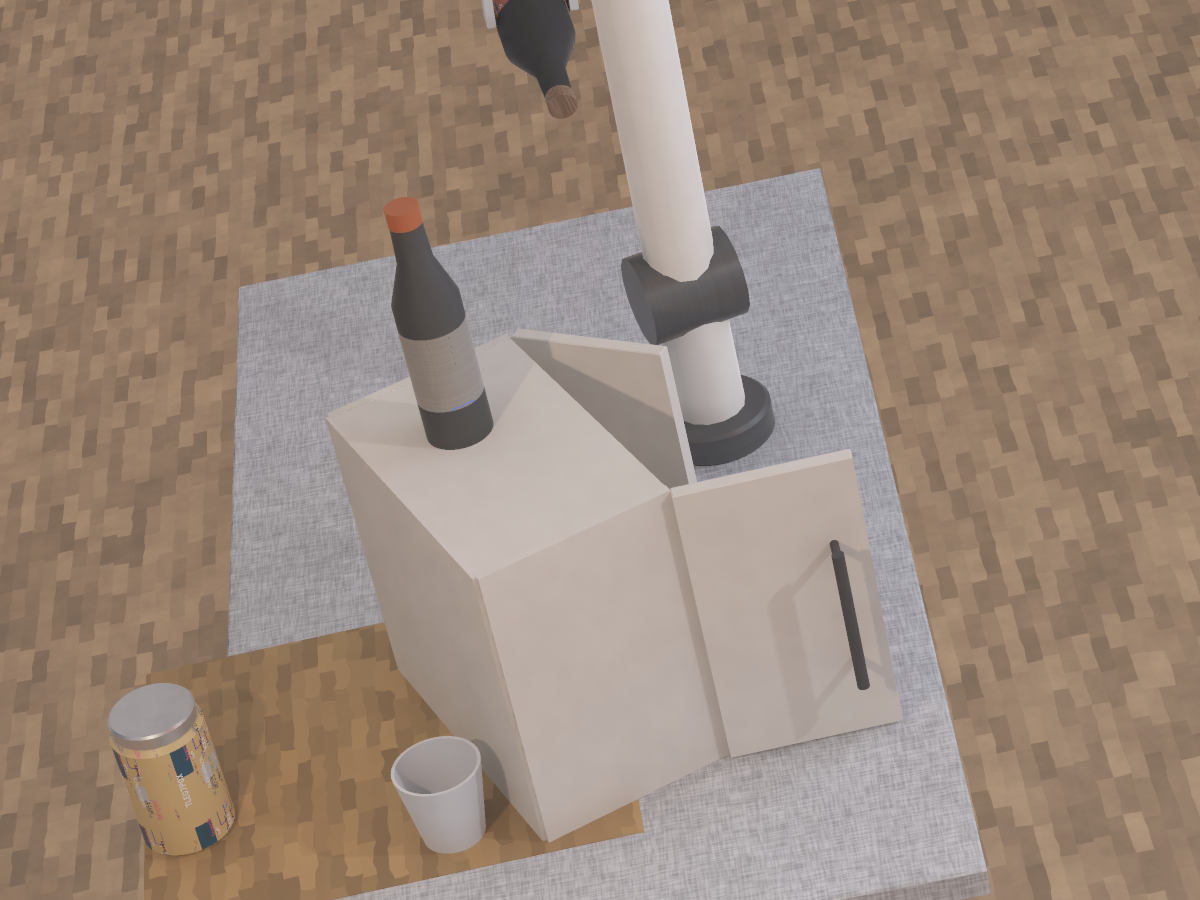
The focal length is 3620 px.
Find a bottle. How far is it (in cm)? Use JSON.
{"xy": [435, 336], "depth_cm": 307.8}
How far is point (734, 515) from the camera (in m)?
3.038
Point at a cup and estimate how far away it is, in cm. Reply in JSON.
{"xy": [443, 792], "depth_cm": 310.1}
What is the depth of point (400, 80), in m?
6.223
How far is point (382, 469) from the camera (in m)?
3.141
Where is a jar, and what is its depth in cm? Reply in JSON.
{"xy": [170, 769], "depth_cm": 316.1}
